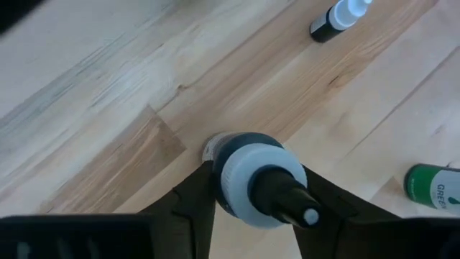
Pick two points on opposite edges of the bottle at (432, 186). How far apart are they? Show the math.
True span ~ 3.2 cm
Edge pixels: (430, 206), (436, 166)
Span in pixels = sqrt((436 - 430)**2 + (206 - 166)**2) = 40 px
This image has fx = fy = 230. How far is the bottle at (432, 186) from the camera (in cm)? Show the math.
Depth = focal length * true span / span in pixels = 230 * 3.2 / 40 = 18.4 cm
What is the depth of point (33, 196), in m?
0.144
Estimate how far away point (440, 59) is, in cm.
20.1
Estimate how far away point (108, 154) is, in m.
0.151
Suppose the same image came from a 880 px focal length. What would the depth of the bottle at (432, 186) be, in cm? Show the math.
Depth = focal length * true span / span in pixels = 880 * 3.2 / 40 = 70.4 cm
